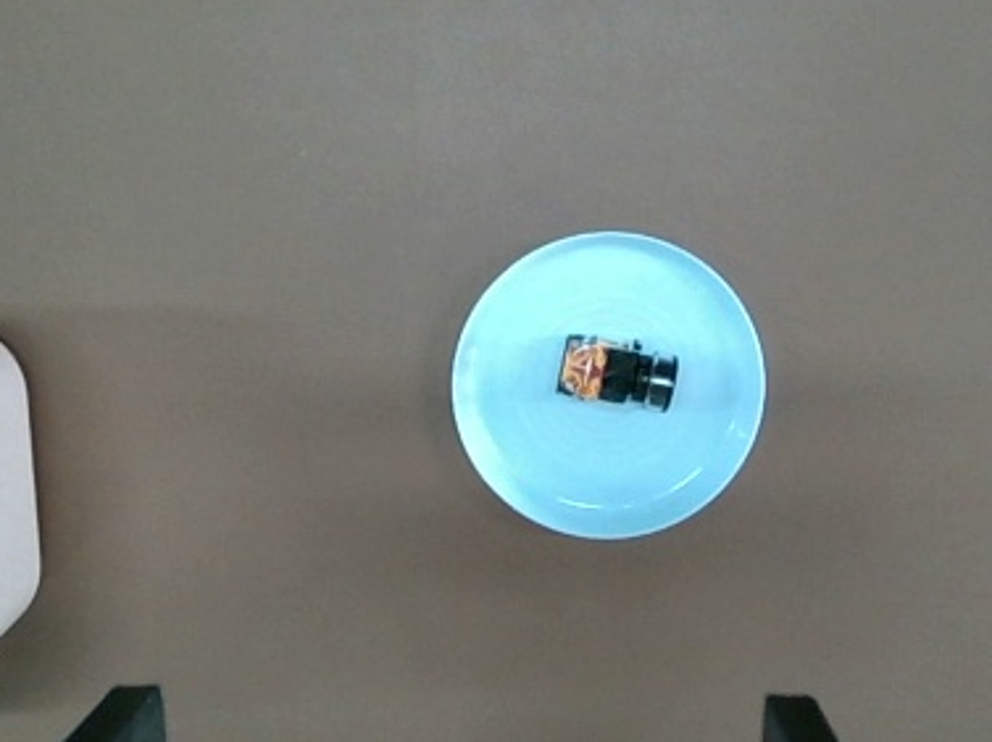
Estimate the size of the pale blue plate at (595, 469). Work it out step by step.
True size ≈ 18.4 cm
Edge pixels: (453, 385), (764, 385)
Apparent size = 764 − 453 = 311 px
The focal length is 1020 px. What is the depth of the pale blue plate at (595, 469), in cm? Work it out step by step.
Distance = focal length × true size / apparent size = 1020 × 18.4 / 311 = 60.3 cm
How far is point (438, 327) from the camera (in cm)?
61.8
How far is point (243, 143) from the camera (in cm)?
60.2
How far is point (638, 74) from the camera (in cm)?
59.4
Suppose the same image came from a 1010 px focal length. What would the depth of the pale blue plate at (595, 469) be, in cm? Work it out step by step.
Distance = focal length × true size / apparent size = 1010 × 18.4 / 311 = 59.8 cm
